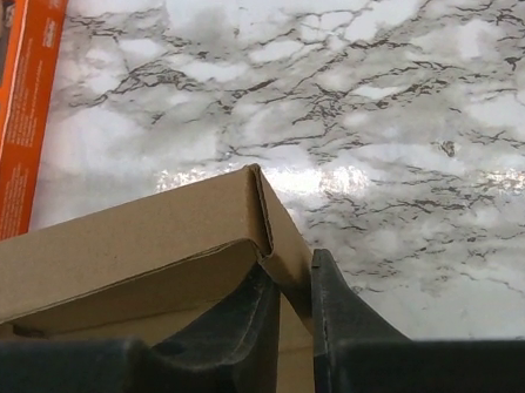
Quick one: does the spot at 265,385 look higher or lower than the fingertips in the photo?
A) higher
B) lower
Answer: B) lower
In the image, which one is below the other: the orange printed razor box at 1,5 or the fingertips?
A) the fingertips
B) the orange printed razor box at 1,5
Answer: A) the fingertips
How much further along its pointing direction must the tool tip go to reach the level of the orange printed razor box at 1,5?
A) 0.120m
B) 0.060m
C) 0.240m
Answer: A) 0.120m
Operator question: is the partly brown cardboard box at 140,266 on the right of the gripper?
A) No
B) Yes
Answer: A) No
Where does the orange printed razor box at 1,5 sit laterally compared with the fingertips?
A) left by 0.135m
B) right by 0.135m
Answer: A) left by 0.135m
